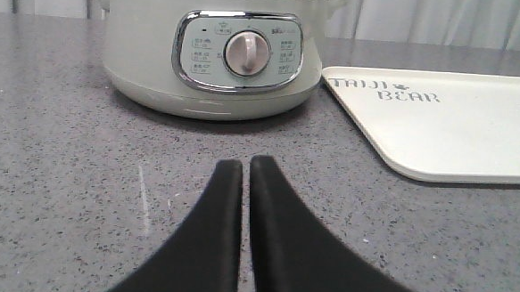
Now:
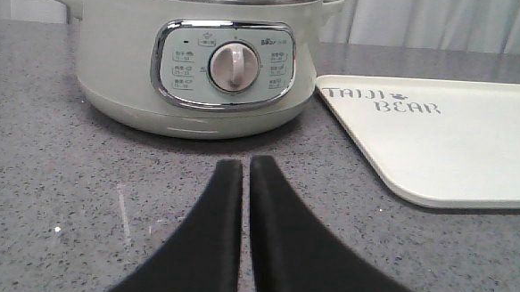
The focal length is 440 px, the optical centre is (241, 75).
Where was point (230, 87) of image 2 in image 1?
[243, 72]
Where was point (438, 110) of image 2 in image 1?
[438, 99]
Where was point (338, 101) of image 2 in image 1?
[343, 90]
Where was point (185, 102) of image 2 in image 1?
[202, 85]
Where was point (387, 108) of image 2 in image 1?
[389, 96]
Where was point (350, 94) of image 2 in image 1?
[354, 84]
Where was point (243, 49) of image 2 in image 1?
[256, 37]
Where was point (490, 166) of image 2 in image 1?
[483, 148]
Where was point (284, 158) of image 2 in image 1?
[292, 138]
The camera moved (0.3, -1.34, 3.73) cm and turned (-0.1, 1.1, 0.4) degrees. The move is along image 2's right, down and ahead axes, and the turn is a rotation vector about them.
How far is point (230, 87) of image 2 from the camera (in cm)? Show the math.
Match in image 1: (243, 72)
Lens distortion: small
Without the rotation = (243, 72) rotated by (0.1, -1.1, -0.4) degrees = (235, 71)
Disparity in y = 71 - 87 = -16 px
Pixels from centre = 71 - 75 = -4 px
Depth = (focal length · move down - pixels from centre · move ahead) / disparity = (440 · (-1.34) - (-4) · 3.73) / (-16) = (-589.6 - (-14.92)) / (-16) = -574.68 / (-16) = 35.9 cm
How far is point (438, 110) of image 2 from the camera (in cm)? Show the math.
Match in image 1: (438, 99)
Lens distortion: small
Without the rotation = (438, 99) rotated by (0.1, -1.1, -0.4) degrees = (428, 97)
Disparity in y = 97 - 110 = -13 px
Pixels from centre = 97 - 75 = 22 px
Depth = (focal length · move down - pixels from centre · move ahead) / disparity = (440 · (-1.34) - 22 · 3.73) / (-13) = (-589.6 - 82.06) / (-13) = -671.66 / (-13) = 51.7 cm
